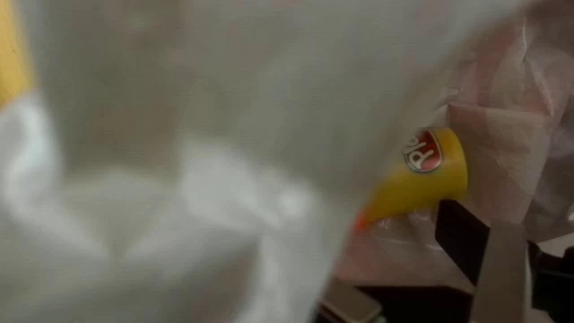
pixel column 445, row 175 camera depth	14.4 cm.
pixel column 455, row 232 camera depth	12.9 cm.
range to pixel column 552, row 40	13.9 cm.
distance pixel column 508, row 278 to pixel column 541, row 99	10.6 cm.
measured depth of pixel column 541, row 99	14.8 cm.
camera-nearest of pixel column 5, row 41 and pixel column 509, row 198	Pixel column 509, row 198.
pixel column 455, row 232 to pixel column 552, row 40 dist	9.2 cm.
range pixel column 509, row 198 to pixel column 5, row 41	31.6 cm.
